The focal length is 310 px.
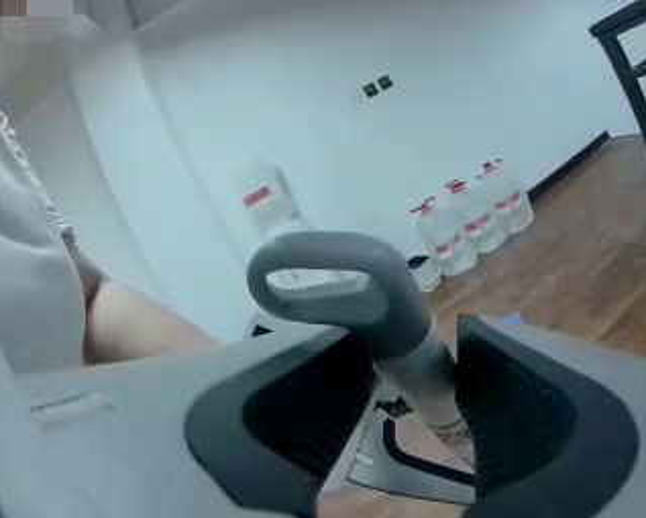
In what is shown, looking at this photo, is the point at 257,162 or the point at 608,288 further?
the point at 257,162

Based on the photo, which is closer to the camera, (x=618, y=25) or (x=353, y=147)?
(x=618, y=25)

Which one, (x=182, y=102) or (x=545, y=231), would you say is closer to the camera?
(x=545, y=231)

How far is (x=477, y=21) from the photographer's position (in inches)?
62.85

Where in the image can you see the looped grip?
(333,266)

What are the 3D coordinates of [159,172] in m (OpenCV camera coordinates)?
(-1.038, -0.479, 1.881)

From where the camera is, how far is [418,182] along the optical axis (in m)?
1.975

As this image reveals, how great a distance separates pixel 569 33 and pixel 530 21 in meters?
0.430

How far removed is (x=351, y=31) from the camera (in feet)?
5.592

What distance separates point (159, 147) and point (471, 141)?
82.35 inches

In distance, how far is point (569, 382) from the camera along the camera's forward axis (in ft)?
0.177

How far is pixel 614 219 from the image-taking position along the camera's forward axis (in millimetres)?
1137

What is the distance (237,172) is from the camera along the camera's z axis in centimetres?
188.5

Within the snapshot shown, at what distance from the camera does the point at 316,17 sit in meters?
1.685

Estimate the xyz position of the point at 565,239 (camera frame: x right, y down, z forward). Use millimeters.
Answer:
(1288, -31, 1343)

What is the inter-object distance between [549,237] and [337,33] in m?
1.922

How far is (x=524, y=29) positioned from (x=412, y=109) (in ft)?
3.990

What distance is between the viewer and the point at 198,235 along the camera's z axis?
1.969 metres
